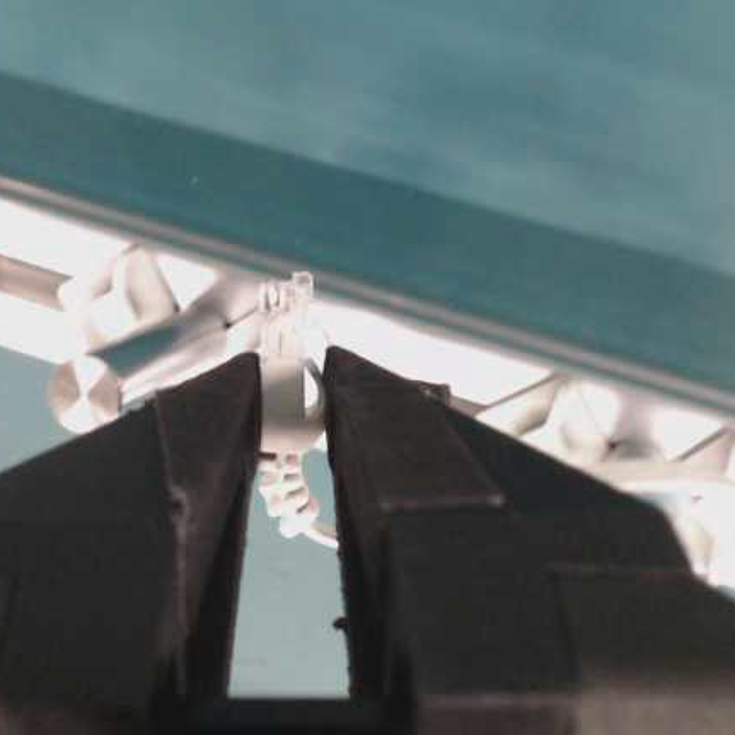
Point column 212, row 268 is 30 mm above the table.
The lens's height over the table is 229 mm.
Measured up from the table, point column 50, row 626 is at 176 mm.
